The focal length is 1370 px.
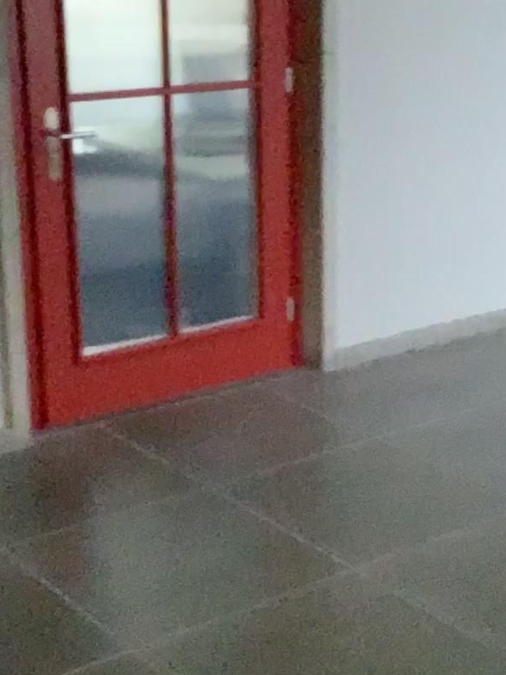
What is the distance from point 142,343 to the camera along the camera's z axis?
4911 millimetres

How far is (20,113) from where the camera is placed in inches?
171

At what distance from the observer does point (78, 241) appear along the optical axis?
468cm

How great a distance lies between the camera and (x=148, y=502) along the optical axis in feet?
13.3

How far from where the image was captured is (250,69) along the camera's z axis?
190 inches

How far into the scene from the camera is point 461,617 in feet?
11.0

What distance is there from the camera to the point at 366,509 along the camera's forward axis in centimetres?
400

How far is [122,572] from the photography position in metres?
3.62
